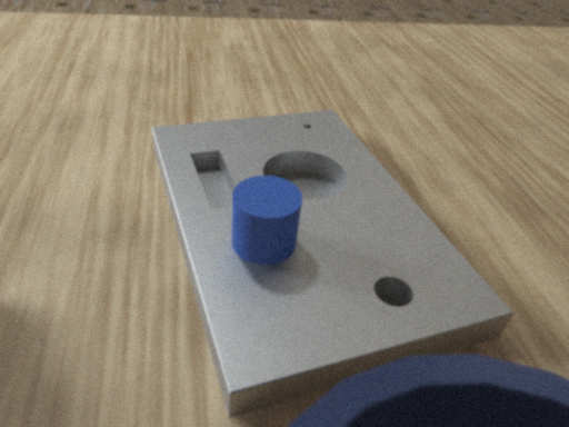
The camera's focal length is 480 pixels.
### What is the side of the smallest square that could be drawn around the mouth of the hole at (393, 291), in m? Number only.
0.018

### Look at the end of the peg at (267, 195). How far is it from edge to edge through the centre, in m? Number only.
0.031

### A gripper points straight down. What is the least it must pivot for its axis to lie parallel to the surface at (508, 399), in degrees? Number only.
0

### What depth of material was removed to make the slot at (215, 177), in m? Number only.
0.011

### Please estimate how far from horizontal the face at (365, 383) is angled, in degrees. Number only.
0

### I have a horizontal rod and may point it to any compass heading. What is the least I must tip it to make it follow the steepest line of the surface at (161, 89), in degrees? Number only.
0

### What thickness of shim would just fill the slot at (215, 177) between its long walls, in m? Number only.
0.018

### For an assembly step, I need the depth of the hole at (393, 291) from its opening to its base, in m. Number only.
0.013

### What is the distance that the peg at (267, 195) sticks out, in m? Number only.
0.028

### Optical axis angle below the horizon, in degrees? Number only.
39

